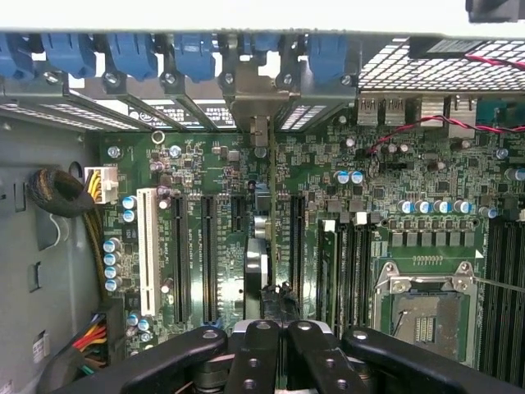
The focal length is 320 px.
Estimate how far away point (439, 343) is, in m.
0.236
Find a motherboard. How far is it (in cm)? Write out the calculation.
Location: (376, 234)
Edges: (104, 229), (490, 242)
Apparent size = √((490 - 104)² + (242 - 229)²) = 386 px
True size ≈ 27.5 cm
Depth = focal length · true size / apparent size = 320 · 27.5 / 386 = 22.8 cm
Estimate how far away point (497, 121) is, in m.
0.222
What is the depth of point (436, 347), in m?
0.236
